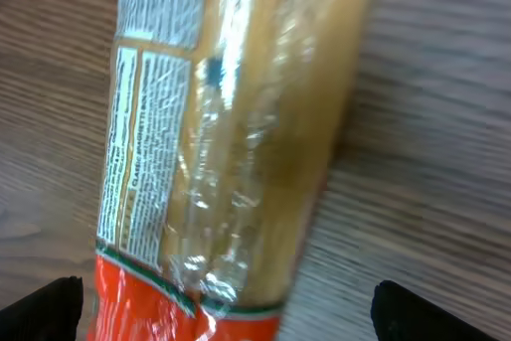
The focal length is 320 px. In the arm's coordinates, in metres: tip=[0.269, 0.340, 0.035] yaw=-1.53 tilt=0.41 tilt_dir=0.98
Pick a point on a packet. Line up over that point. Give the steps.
Packet: pixel (212, 149)
Going straight down, the gripper lands at: (241, 275)
Gap right in the image ≈ -0.009 m
Gap up in the image ≈ 0.042 m
Image right, in the arm's axes = (cos(yaw), sin(yaw)) = (cos(-1.53), sin(-1.53)) = (0.041, -0.999)
Image up, in the arm's axes = (-sin(yaw), cos(yaw)) = (0.999, 0.041)
Move = gap right · image right + gap up · image up = -0.009 · (0.041, -0.999) + 0.042 · (0.999, 0.041) = (0.042, 0.011) m
Target = tip + move = (0.269, 0.340) + (0.042, 0.011) = (0.311, 0.351) m
Distance to move = √(0.042² + 0.011²) = 0.043 m
Lined up already (within 0.02 m)? 0.043 ≥ 0.02, so no
